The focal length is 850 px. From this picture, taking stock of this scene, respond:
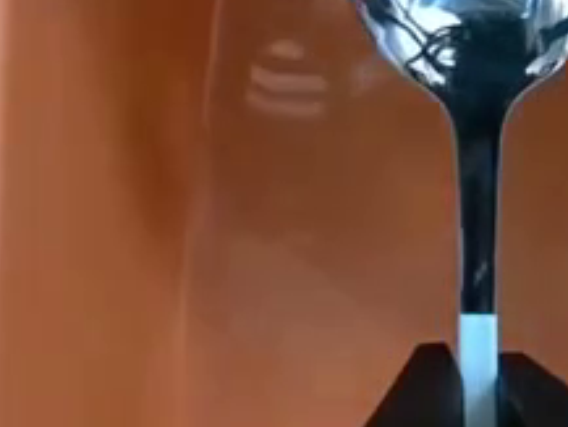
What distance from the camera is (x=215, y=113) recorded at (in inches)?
5.62

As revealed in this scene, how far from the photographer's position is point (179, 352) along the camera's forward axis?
158 millimetres

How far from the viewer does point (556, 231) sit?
0.14 metres

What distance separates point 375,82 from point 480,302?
5.3 centimetres

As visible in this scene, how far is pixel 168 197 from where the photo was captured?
5.70 inches

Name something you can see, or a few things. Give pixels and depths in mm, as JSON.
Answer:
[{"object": "silver-headed spoon", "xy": [472, 9], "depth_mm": 87}]

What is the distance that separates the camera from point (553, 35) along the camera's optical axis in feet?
0.29

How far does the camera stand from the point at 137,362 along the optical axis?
0.480 ft

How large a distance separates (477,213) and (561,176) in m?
0.05

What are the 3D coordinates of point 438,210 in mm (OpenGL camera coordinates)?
(26, 0, -139)

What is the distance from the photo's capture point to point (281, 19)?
5.33 inches

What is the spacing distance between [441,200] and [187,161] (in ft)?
0.14

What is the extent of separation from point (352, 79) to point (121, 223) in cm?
4.2

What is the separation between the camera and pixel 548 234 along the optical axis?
136 mm

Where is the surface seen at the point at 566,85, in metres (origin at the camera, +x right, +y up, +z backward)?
(0.044, 0.020, -0.128)
